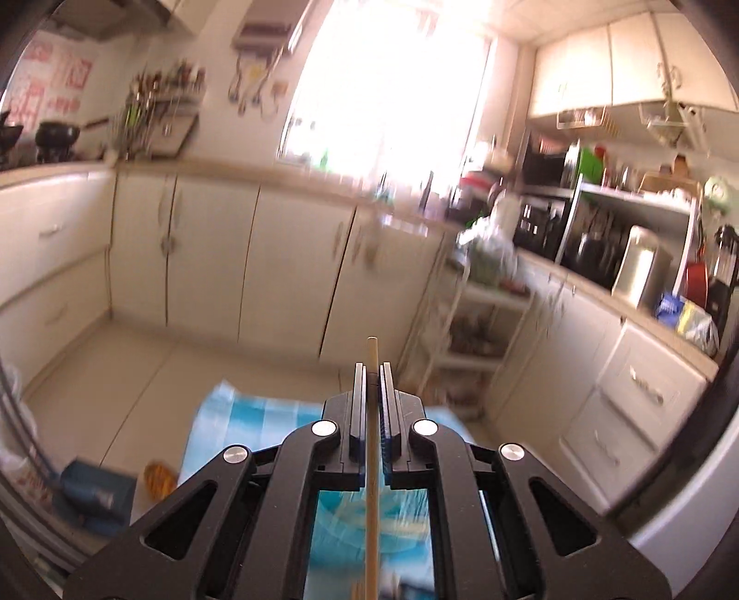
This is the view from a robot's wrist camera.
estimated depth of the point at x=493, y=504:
0.062 meters.
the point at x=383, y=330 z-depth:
1.212 meters.
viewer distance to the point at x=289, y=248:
1.029 meters.
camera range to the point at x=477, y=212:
1.404 meters.
